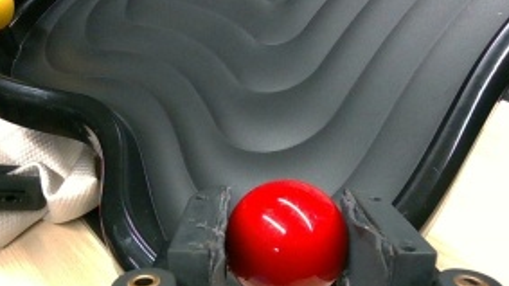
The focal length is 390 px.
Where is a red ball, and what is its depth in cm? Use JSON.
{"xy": [285, 241], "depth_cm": 8.5}
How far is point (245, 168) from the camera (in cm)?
15.4
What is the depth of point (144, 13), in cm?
21.7
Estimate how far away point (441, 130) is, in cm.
12.5
